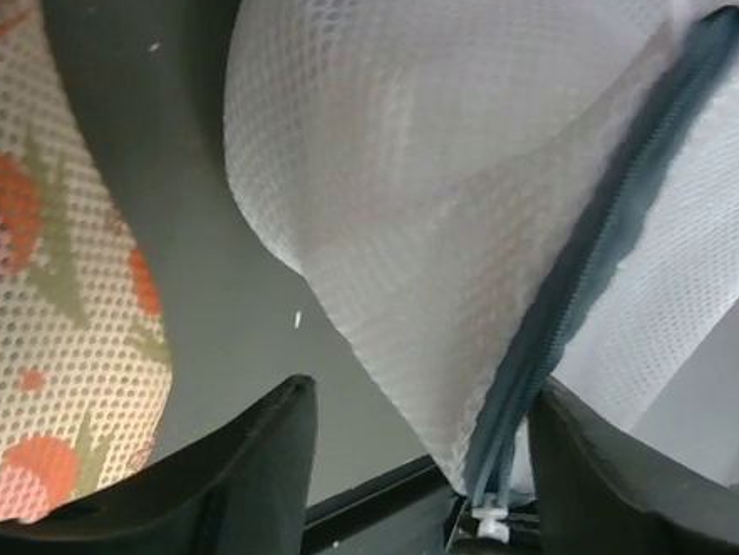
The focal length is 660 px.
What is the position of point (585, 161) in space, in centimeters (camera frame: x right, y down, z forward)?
(3.8, -2.0, 11.4)

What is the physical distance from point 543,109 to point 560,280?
0.04 metres

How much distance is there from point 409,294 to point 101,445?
9.6 cm

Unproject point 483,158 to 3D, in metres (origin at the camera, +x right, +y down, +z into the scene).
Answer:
(0.023, -0.024, 0.130)

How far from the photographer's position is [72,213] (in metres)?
0.14

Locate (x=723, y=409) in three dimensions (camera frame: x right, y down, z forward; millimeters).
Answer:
(181, 68, 319)

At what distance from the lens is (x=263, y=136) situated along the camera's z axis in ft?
0.54

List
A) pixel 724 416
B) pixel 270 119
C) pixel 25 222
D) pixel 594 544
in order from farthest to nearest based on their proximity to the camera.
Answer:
pixel 724 416 > pixel 270 119 > pixel 25 222 > pixel 594 544

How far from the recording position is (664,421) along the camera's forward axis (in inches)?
13.73

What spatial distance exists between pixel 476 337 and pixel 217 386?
5.96 inches

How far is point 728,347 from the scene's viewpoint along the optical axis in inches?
12.40

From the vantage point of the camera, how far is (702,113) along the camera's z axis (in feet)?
0.37

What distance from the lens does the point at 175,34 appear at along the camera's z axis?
18.2cm

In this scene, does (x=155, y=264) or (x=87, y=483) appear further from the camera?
(x=155, y=264)

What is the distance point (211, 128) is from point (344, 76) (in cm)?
7.2

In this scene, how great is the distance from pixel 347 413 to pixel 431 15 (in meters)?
0.23

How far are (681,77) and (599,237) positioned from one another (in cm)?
3.0

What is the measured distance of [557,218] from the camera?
116 millimetres

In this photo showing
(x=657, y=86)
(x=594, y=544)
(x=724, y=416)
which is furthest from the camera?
(x=724, y=416)

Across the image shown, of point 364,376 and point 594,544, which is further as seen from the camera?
point 364,376

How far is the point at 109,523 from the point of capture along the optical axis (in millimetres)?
68

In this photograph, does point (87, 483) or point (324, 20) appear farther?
point (87, 483)

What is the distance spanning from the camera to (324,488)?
0.35 meters
